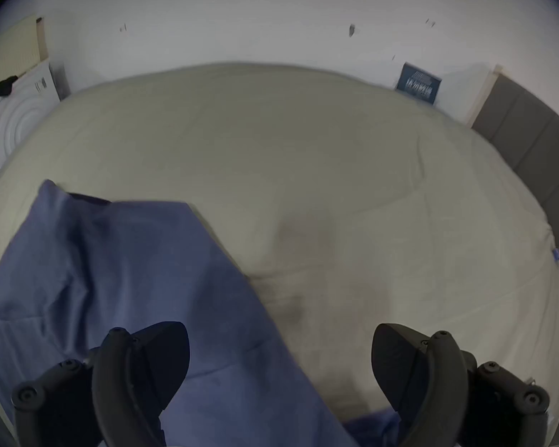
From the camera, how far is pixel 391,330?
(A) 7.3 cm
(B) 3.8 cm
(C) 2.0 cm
A

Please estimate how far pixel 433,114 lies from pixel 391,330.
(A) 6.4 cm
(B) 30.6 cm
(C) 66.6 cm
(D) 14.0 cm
C

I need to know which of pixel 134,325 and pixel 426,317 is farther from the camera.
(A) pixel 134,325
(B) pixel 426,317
B

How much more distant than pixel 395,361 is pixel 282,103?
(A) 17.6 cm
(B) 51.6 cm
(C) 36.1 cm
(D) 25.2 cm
D

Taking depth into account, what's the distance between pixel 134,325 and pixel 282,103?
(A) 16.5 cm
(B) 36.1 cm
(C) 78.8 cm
B

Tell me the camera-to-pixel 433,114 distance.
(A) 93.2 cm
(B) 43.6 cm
B

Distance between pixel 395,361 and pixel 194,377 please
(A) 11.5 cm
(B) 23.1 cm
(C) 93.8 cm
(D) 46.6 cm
A

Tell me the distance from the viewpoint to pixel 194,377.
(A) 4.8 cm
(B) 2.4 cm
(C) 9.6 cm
C

